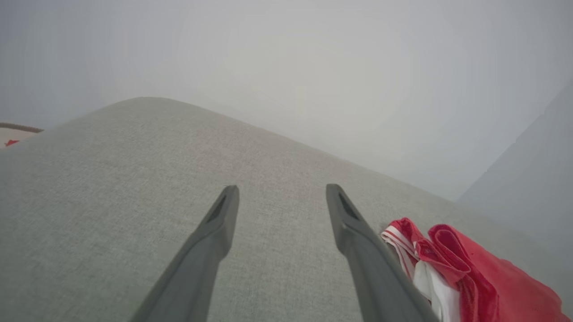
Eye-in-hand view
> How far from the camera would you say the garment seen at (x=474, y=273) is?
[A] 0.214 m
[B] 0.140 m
[A] 0.214 m
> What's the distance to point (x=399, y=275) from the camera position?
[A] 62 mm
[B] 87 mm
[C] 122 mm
[A] 62 mm
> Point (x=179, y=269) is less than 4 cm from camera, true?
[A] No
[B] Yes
[A] No
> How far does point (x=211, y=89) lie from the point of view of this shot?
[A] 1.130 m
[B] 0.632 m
[B] 0.632 m
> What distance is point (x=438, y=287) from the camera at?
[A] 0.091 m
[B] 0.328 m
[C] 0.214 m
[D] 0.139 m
[C] 0.214 m
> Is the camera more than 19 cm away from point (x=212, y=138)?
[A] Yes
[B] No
[A] Yes
